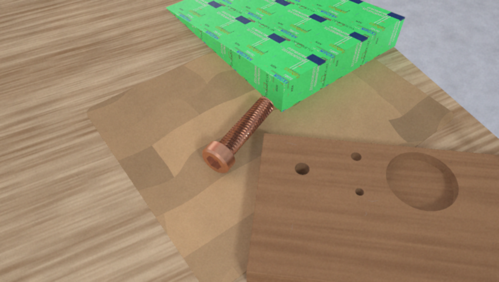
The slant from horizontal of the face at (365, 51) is 90°.
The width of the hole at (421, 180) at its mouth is 2 inches.
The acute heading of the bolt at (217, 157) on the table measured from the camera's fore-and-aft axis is 34°.
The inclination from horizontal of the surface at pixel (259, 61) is 10°.
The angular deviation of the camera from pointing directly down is 39°.
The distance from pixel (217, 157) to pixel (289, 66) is 4 inches.
